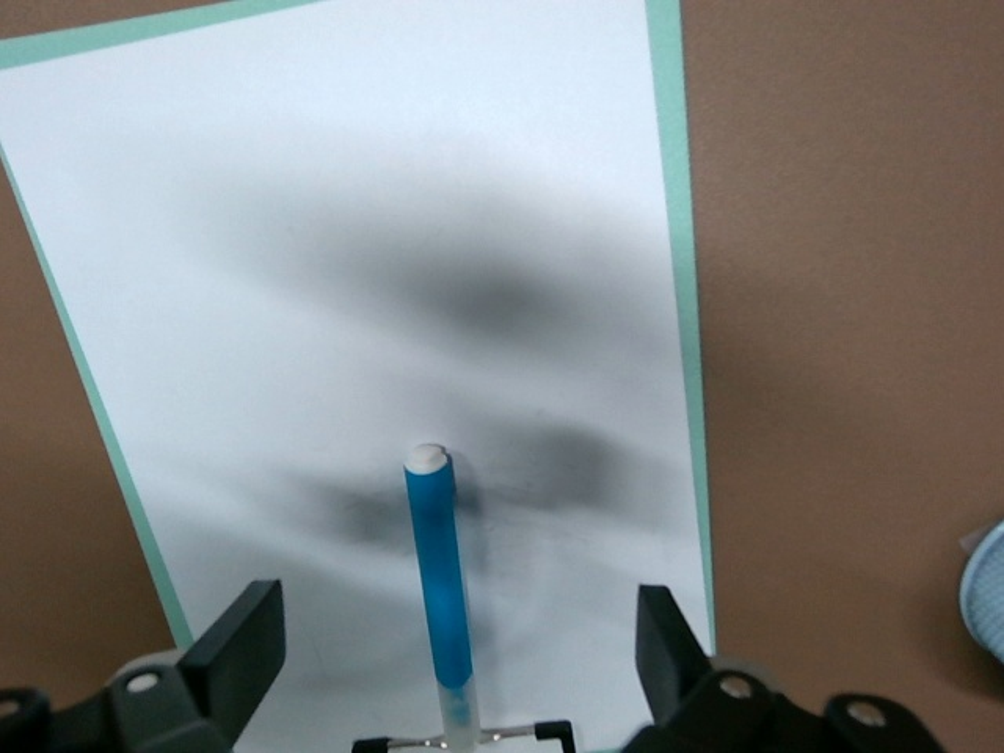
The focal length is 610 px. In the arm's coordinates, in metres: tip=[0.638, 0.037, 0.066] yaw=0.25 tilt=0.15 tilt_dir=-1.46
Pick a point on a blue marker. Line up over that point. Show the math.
Blue marker: pixel (430, 482)
Spot straight below the gripper: (478, 491)
Error right in the image ≈ -0.016 m
Error up in the image ≈ 0.010 m
Image right, in the arm's axes = (cos(yaw), sin(yaw)) = (cos(0.25), sin(0.25)) = (0.969, 0.247)
Image up, in the arm's axes = (-sin(yaw), cos(yaw)) = (-0.247, 0.969)
Move = error right × image right + error up × image up = -0.016 × (0.969, 0.247) + 0.010 × (-0.247, 0.969) = (-0.018, 0.006) m
New position = tip + move = (0.638, 0.037) + (-0.018, 0.006) = (0.620, 0.043) m
Length of the move = √((-0.018)² + 0.006²) = 0.019 m
Already lined up (within 0.02 m)? 0.019 < 0.02, so yes
